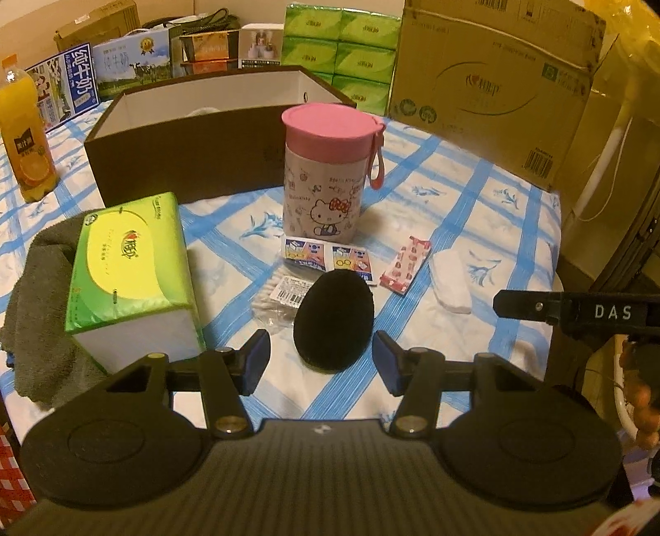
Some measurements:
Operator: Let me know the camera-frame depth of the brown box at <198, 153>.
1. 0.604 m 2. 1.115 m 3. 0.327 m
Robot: 3
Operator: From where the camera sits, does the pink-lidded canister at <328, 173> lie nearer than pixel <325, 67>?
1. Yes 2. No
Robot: 1
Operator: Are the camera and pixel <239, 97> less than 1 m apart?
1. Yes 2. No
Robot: 1
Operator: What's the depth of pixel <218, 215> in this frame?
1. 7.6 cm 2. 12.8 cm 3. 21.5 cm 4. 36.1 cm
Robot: 4
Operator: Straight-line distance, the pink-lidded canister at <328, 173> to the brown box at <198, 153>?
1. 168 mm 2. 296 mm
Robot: 1
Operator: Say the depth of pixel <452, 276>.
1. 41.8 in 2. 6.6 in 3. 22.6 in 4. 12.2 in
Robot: 4
